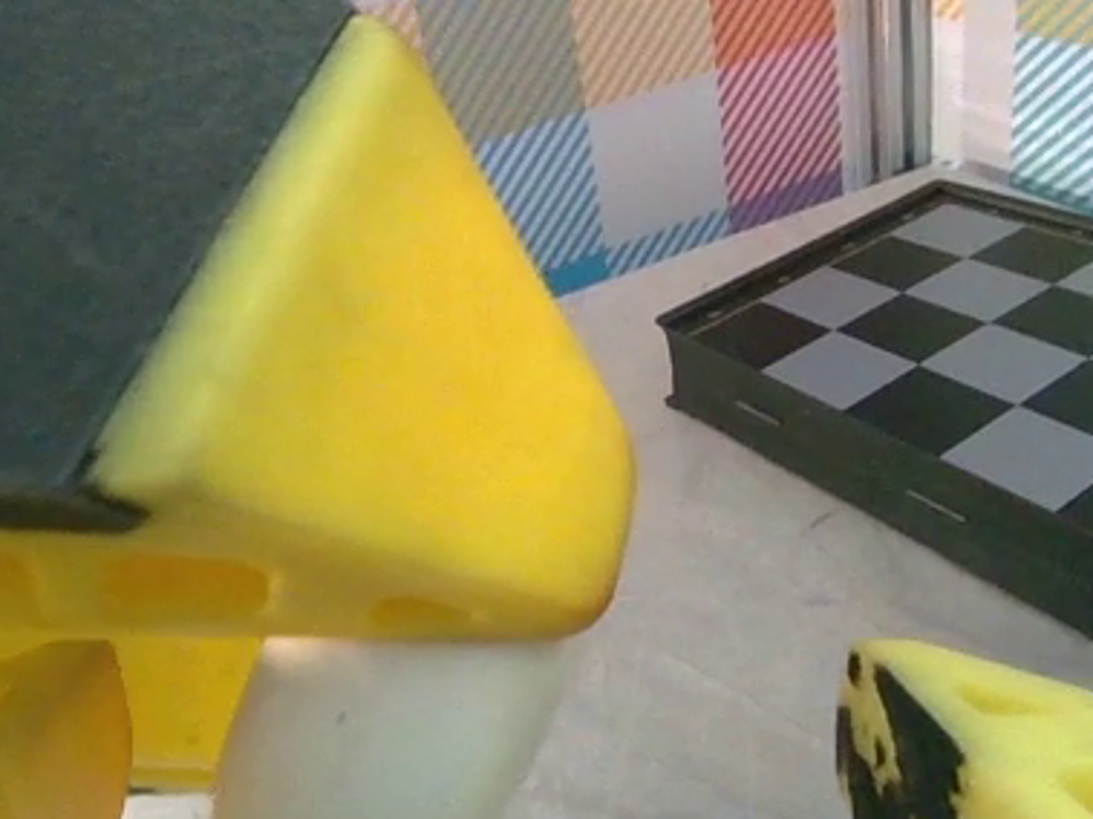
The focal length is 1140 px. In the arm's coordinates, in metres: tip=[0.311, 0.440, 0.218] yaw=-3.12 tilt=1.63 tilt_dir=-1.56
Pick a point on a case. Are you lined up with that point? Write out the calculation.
Case: pixel (379, 788)
Going straight down, the gripper lands at: (483, 699)
Offset right in the image ≈ -0.006 m
Offset up in the image ≈ -0.014 m
Image right, in the arm's axes = (cos(yaw), sin(yaw)) = (cos(-3.12), sin(-3.12)) = (-1.000, -0.022)
Image up, in the arm's axes = (-sin(yaw), cos(yaw)) = (0.022, -1.000)
Move = offset right × image right + offset up × image up = -0.006 × (-1.000, -0.022) + (-0.014) × (0.022, -1.000) = (0.006, 0.014) m
Goal = tip + move = (0.311, 0.440) + (0.006, 0.014) = (0.317, 0.454) m
Length of the move = √(0.006² + 0.014²) = 0.015 m
Lined up (within 0.02 m)? 0.015 < 0.02, so yes
